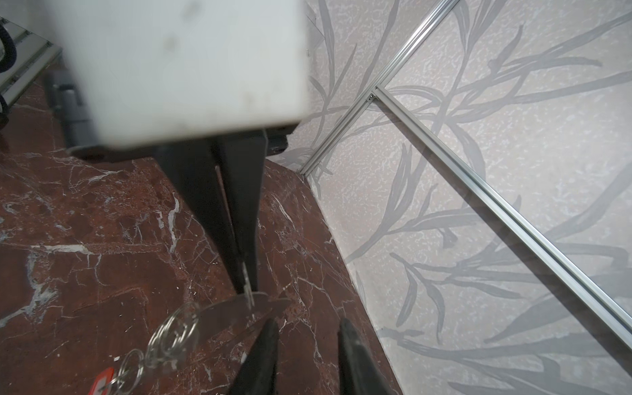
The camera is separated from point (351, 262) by 72.1 cm.
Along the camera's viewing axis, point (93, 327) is 24.2 cm out.
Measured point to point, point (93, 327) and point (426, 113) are 79.5 cm apart.
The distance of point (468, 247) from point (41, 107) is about 85.6 cm.
